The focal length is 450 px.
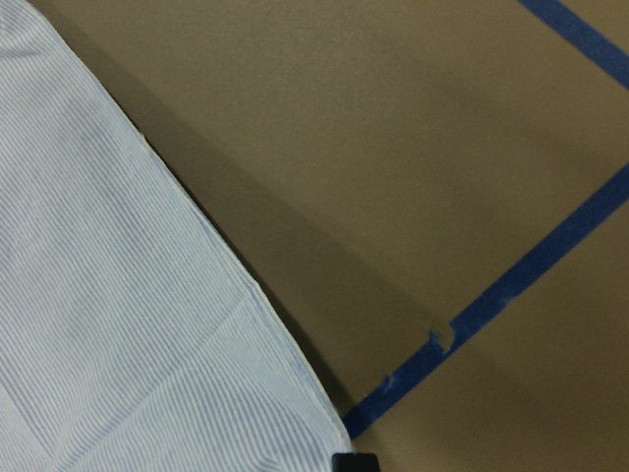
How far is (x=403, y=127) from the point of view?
201 mm

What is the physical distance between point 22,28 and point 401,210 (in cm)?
23.7

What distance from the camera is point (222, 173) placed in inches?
8.81

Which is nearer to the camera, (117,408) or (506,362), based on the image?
(506,362)

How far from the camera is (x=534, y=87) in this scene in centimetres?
18.8

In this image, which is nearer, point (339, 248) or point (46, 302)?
point (339, 248)

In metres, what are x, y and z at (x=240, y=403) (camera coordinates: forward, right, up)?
(0.204, -0.034, -0.076)

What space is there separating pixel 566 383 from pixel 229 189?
167 millimetres

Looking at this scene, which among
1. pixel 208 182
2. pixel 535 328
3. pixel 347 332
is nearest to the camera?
pixel 535 328

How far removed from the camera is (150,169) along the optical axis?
0.762ft

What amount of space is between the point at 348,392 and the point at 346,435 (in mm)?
22

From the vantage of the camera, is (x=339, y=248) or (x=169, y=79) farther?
(x=169, y=79)

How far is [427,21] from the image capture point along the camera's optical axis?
0.663 feet

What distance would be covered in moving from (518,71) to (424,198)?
0.07 meters

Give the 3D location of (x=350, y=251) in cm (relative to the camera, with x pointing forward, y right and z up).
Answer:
(20.4, 1.6, -0.7)

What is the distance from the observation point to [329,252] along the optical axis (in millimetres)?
206

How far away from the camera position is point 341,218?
206 mm

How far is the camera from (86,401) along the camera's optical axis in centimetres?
22.4

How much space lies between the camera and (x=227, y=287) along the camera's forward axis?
0.705 feet

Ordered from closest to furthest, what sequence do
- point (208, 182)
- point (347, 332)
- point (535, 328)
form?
point (535, 328) < point (347, 332) < point (208, 182)

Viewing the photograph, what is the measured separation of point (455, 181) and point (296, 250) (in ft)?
0.25

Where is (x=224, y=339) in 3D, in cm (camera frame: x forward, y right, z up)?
(21.1, -4.2, -4.9)

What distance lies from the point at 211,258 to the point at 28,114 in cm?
13.3
